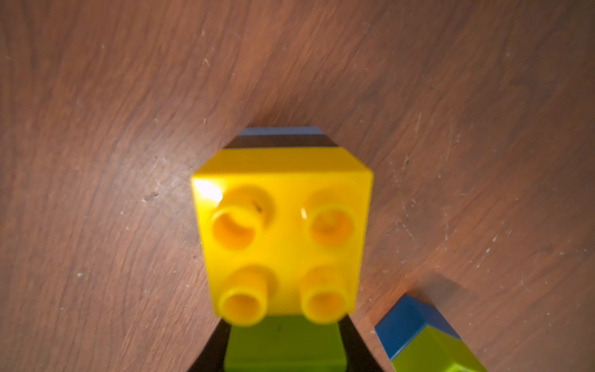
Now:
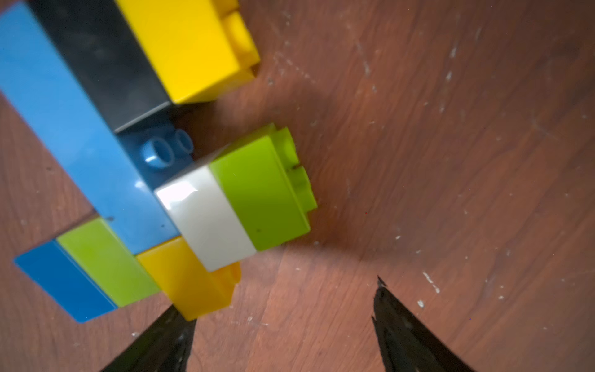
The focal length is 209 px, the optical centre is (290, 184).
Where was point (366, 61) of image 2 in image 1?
[444, 232]
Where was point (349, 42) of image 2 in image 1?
[439, 221]
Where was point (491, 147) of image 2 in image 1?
[493, 287]
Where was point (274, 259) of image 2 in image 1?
hidden
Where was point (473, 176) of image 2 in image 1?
[478, 301]
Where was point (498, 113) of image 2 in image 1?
[502, 270]
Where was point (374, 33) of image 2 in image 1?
[454, 219]
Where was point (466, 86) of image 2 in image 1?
[490, 255]
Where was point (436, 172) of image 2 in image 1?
[459, 296]
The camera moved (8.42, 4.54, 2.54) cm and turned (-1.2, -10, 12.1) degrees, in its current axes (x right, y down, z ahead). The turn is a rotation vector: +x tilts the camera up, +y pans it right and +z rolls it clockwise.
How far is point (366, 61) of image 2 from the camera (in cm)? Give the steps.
Match in image 1: (444, 232)
Lens distortion: small, but non-square pixels can throw off triangulation
Depth by eye ≈ 7.8 cm
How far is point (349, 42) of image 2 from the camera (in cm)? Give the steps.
Match in image 1: (439, 221)
Lens distortion: small, but non-square pixels can throw off triangulation
Depth by eye ≈ 7.6 cm
